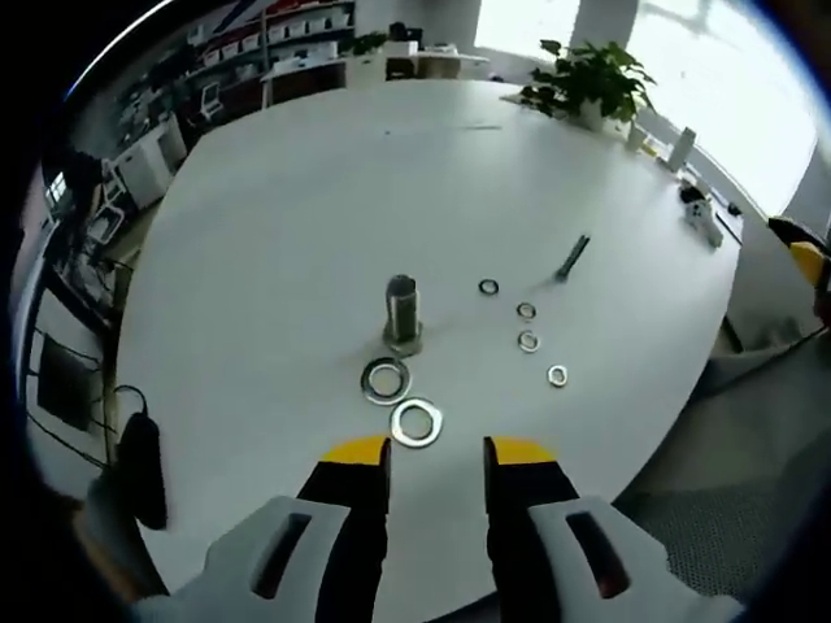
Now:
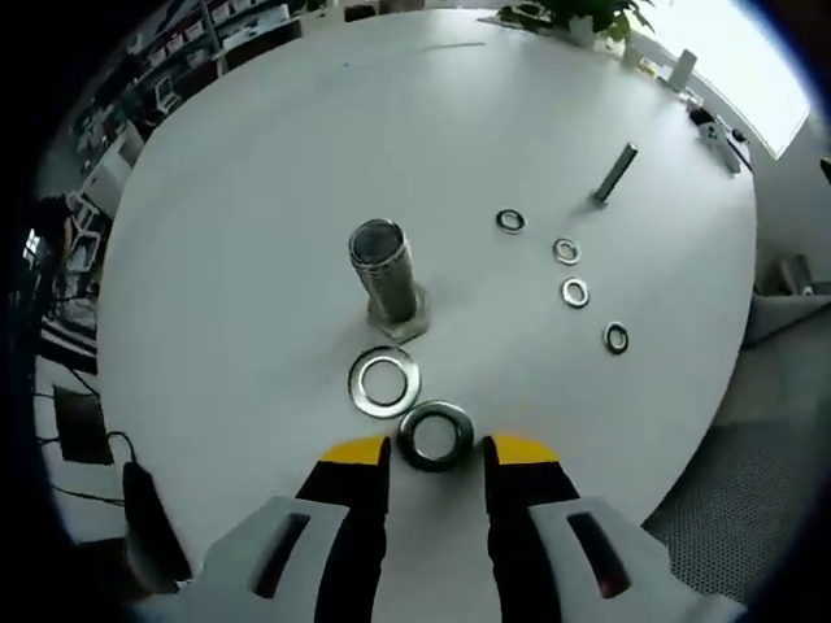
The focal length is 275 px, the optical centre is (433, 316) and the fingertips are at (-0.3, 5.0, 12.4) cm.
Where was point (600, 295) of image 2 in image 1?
[549, 345]
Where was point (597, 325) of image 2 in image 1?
[544, 366]
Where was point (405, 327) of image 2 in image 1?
[406, 346]
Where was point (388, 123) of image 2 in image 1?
[412, 195]
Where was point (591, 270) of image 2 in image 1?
[544, 327]
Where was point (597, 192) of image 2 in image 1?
[560, 270]
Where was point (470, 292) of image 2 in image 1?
[453, 332]
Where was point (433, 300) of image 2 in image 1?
[425, 332]
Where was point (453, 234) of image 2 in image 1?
[447, 291]
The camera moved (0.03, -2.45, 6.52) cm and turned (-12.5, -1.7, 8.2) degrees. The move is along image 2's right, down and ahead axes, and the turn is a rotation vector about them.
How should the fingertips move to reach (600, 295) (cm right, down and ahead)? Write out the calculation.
Match in image 1: (549, 345)
Lens distortion: too large to triangulate
Estimated depth ≈ 14.7 cm
Right of the camera ≈ 10.3 cm
Down from the camera ≈ -1.3 cm
From the fingertips = (right, down, depth) - fingertips = (10.3, -1.3, 14.7) - (-0.3, 5.0, 12.4) = (10.6, -6.3, 2.3) cm
Between the fingers? no
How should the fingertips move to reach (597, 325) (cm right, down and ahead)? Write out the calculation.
Match in image 1: (544, 366)
Lens distortion: too large to triangulate
Estimated depth ≈ 14.1 cm
Right of the camera ≈ 9.7 cm
Down from the camera ≈ 0.5 cm
From the fingertips = (right, down, depth) - fingertips = (9.7, 0.5, 14.1) - (-0.3, 5.0, 12.4) = (10.0, -4.5, 1.7) cm
Between the fingers? no
